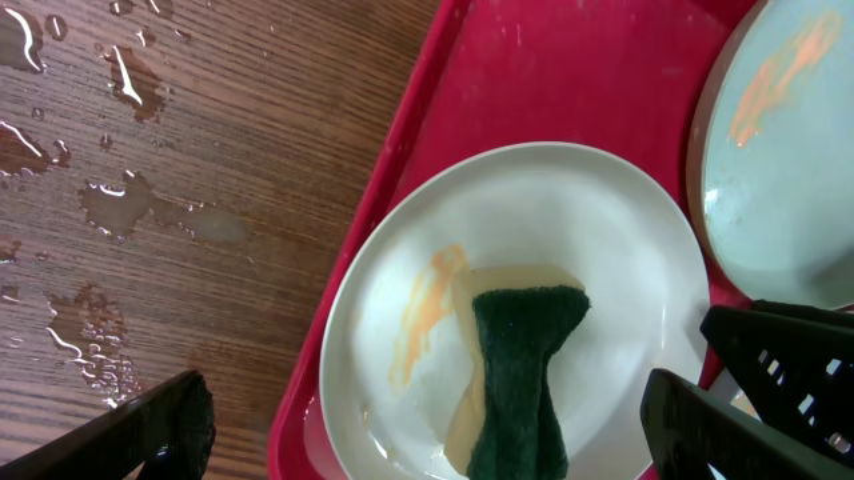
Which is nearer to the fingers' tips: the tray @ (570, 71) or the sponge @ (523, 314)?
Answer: the sponge
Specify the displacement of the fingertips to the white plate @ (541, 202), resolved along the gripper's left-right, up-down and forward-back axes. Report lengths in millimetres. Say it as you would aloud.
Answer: fifty-one millimetres right, three millimetres up, one hundred ten millimetres forward
